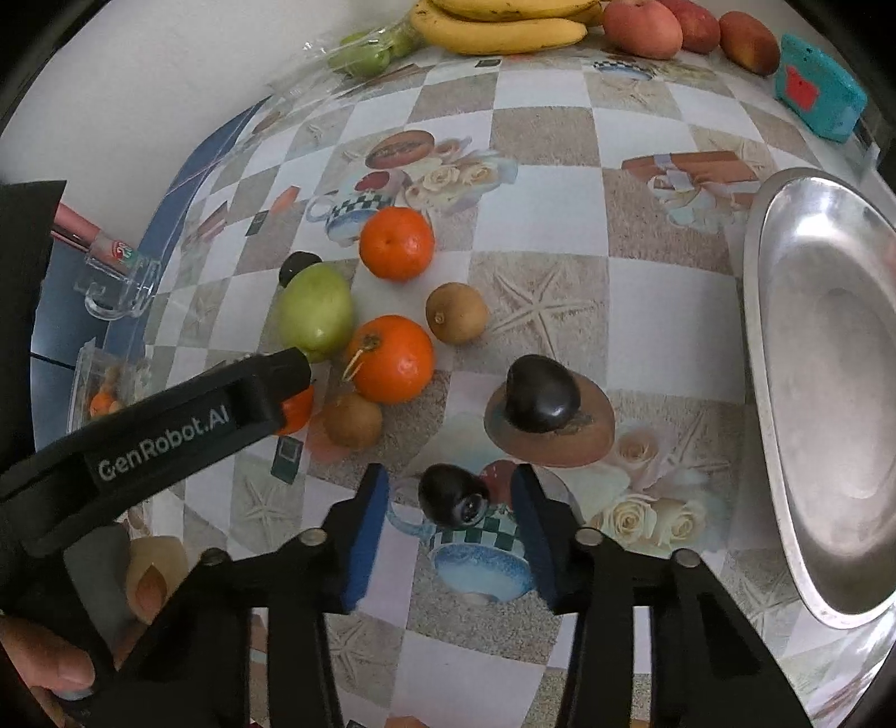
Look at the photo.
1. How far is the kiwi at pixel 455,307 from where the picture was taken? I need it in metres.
0.134 metres
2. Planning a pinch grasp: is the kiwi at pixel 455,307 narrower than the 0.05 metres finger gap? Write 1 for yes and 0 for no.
1
